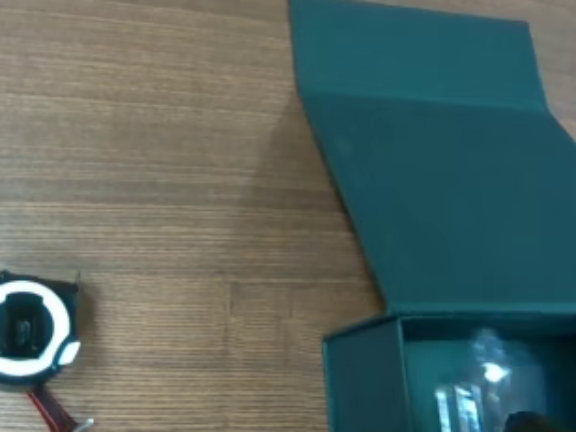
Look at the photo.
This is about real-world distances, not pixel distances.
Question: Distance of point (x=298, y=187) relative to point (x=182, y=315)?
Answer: 111 mm.

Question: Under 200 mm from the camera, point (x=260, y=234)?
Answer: No.

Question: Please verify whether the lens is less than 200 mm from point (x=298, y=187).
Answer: No.

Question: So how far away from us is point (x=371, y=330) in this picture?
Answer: 315 mm.

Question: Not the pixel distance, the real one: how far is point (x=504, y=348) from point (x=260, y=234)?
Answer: 168 mm.

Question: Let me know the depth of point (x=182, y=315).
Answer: 337 mm.

